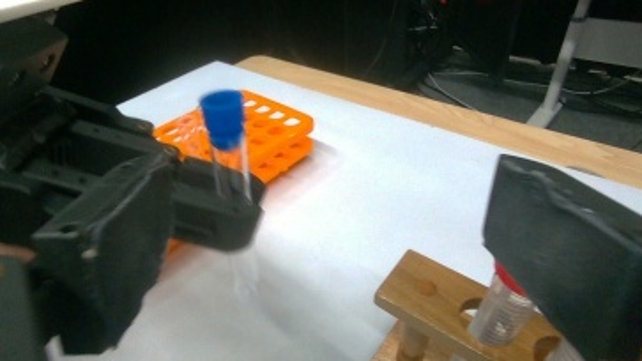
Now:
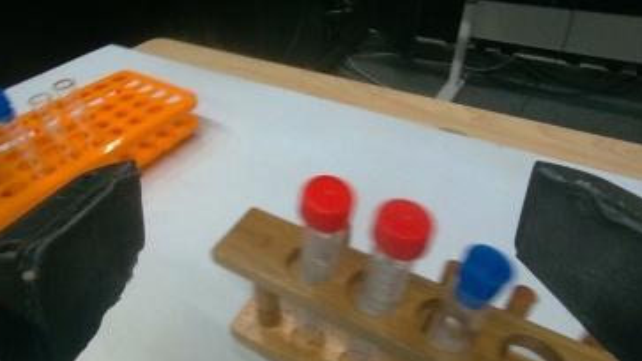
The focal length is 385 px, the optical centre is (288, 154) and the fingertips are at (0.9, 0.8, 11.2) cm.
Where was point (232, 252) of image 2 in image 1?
[397, 297]
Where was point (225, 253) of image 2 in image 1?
[390, 298]
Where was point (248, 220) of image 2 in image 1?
[408, 263]
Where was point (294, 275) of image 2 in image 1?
[469, 331]
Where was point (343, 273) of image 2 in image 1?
[529, 338]
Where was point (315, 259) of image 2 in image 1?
[496, 320]
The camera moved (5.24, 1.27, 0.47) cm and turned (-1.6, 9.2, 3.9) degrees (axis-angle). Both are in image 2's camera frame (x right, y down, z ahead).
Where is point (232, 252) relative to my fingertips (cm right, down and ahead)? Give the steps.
In image 1: (397, 297)
Lens distortion: small
Without the rotation = (397, 297) rotated by (1.6, -9.2, -3.9) degrees = (341, 275)
Shift in x = 341 - 232 = 109 px
Pixels from centre = 341 - 288 = 53 px
Depth = (focal length * move right - pixels from centre * move ahead) / shift = (385 * 5.24 - 53 * 0.47) / 109 = (2017.4 - 24.91) / 109 = 1992.49 / 109 = 18.3 cm
Right of the camera = (x - centre x) * depth / focal length = (232 - 288) * 18.3 / 385 = -2.7 cm
Down from the camera = (y - centre y) * depth / focal length = (252 - 154) * 18.3 / 385 = 4.7 cm
Offset = (right, down, depth) - fingertips = (-2.7, 4.7, 18.3) - (0.9, 0.8, 11.2) = (-3.6, 3.9, 7.1) cm
Is that point where the fingertips would close? no
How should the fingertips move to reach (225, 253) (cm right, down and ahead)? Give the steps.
In image 1: (390, 298)
Lens distortion: small
Without the rotation = (390, 298) rotated by (1.6, -9.2, -3.9) degrees = (334, 277)
Shift in x = 334 - 225 = 109 px
Pixels from centre = 334 - 288 = 46 px
Depth = (focal length * move right - pixels from centre * move ahead) / shift = (385 * 5.24 - 46 * 0.47) / 109 = (2017.4 - 21.62) / 109 = 1995.78 / 109 = 18.3 cm
Right of the camera = (x - centre x) * depth / focal length = (225 - 288) * 18.3 / 385 = -3.0 cm
Down from the camera = (y - centre y) * depth / focal length = (253 - 154) * 18.3 / 385 = 4.7 cm
Offset = (right, down, depth) - fingertips = (-3.0, 4.7, 18.3) - (0.9, 0.8, 11.2) = (-3.9, 3.9, 7.1) cm
Is that point where the fingertips would close? no
